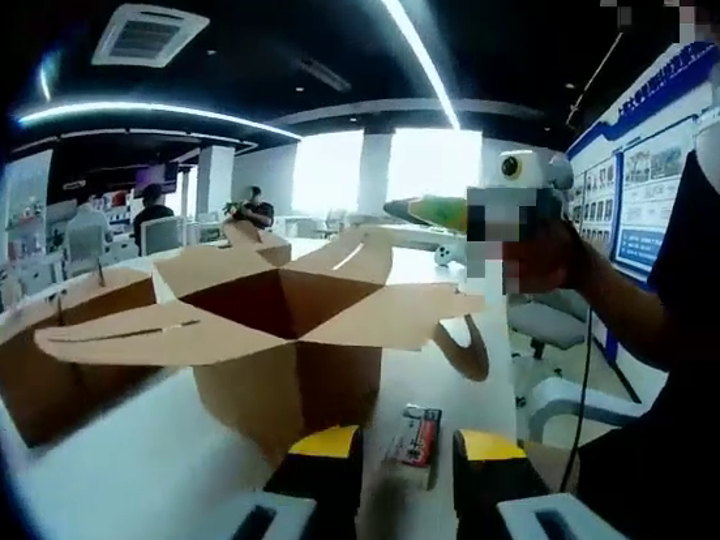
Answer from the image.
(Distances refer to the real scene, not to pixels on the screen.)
Question: Kindly provide the distance between point [257, 248] and point [266, 153]. Round it.
Answer: 5.7 m

Question: does the camera sit more than 0.2 m from point [213, 339]
Write 1 for yes and 0 for no.
Answer: 0

Question: distance from camera to point [441, 501]? Round it.
Answer: 0.1 m

Question: Tell me how far into the scene point [318, 105] sits, measured from the camera. Round it.
Answer: 3.8 m

Question: Tell me the depth offset from point [457, 184] to point [239, 161]. Round it.
Answer: 1.2 m

Question: I want to know how far point [257, 248] is from the camera. Round it.
Answer: 0.3 m

Question: What distance separates point [266, 153] from the camera? Round it.
Answer: 5.2 m

Question: Estimate the real-world distance between point [457, 184] and point [441, 501]. Round it.
Answer: 4.6 m

